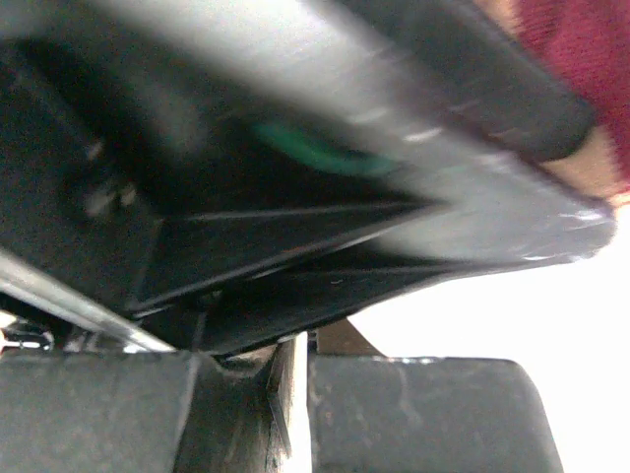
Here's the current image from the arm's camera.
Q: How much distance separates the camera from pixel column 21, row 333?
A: 6.1 cm
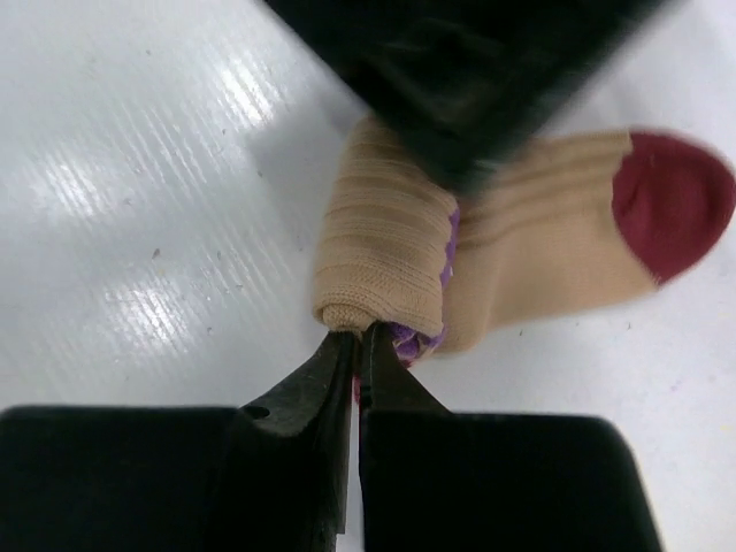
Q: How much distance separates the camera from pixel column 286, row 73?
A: 18.6 cm
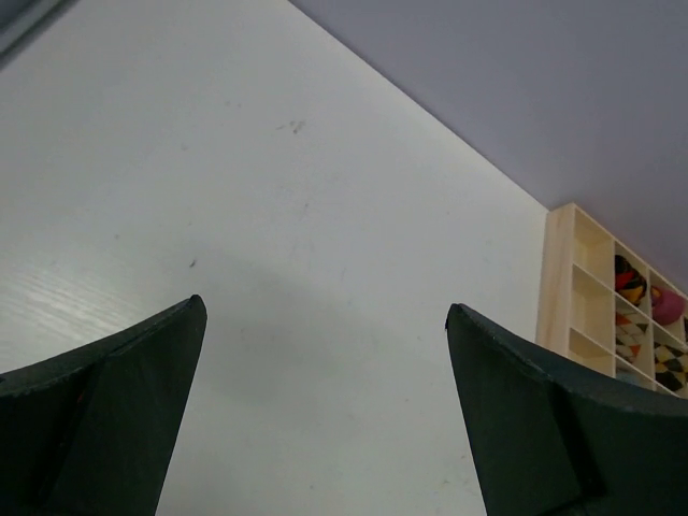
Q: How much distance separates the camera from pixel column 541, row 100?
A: 57.2 cm
